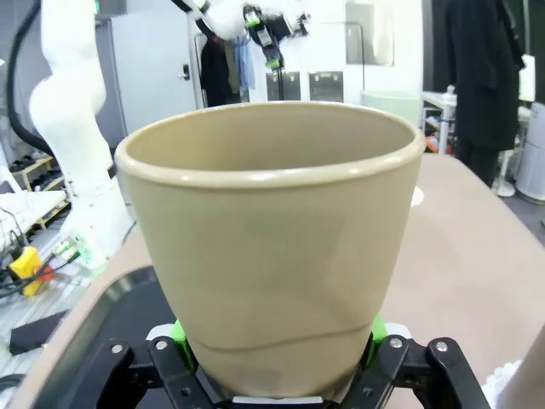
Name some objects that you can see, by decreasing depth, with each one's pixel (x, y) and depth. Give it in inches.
- gray metal box: [291, 79], 138.2 in
- gray metal box: [328, 86], 137.9 in
- white door: [152, 50], 134.8 in
- black coat: [215, 70], 134.2 in
- black coat: [484, 54], 49.6 in
- yellow emergency stop box: [25, 266], 19.2 in
- black tray: [136, 303], 11.3 in

